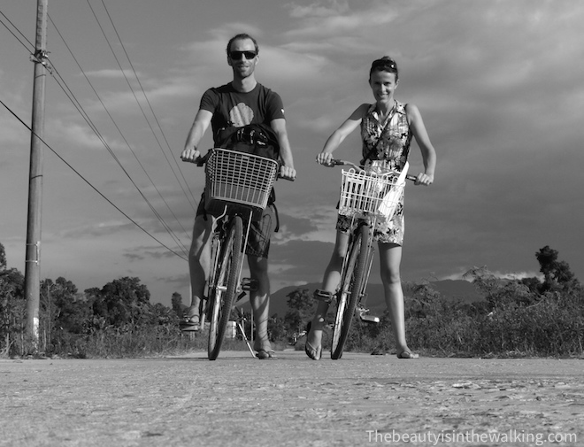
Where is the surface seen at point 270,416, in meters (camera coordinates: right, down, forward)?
(-0.06, 0.58, 2.65)

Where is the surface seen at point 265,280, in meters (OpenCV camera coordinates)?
(-0.20, 0.43, 6.70)

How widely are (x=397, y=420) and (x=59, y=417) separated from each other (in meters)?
1.05

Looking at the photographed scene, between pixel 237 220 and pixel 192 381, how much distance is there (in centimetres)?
230

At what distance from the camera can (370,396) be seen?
319 cm

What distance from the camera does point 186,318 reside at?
20.6 feet

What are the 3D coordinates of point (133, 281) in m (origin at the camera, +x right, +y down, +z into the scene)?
(-13.68, 4.95, 76.19)

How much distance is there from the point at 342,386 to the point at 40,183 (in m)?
13.5

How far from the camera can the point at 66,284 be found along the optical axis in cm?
7581

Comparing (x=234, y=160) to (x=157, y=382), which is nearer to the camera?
(x=157, y=382)

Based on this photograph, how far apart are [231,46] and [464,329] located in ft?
13.6

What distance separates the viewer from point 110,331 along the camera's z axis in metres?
11.9

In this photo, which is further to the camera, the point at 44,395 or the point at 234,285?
the point at 234,285

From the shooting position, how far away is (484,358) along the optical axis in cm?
769

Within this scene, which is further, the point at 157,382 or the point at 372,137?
the point at 372,137

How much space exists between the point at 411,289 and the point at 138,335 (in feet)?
16.1

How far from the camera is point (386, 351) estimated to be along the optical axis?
10273mm

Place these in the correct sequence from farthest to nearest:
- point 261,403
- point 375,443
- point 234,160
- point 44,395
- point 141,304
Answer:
point 141,304 > point 234,160 > point 44,395 > point 261,403 > point 375,443

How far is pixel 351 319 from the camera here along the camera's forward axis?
6.42 m

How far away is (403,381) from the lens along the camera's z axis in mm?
3785

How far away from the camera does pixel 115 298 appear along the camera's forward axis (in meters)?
75.3

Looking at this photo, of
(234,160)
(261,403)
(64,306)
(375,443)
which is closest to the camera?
(375,443)

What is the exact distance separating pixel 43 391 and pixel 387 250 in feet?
11.5
